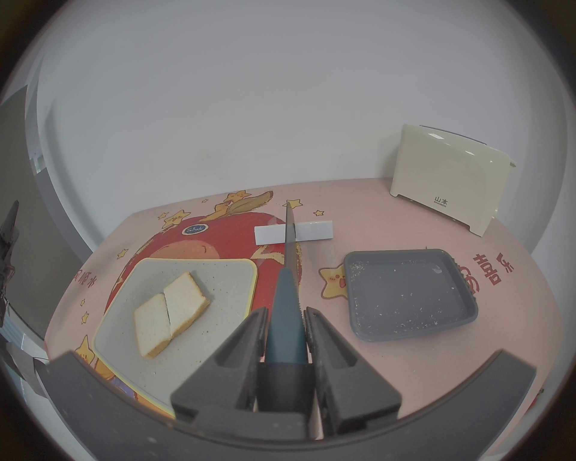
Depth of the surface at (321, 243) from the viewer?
0.230 metres or so.
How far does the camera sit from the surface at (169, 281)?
That's 0.198 metres.
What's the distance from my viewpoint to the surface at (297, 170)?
About 0.401 metres.
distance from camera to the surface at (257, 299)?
0.170 metres, roughly.
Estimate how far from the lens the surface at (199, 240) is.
It's roughly 0.275 metres from the lens.
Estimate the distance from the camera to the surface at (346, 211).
It's roughly 0.289 metres from the lens.
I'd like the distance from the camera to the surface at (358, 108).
0.294 metres, roughly.
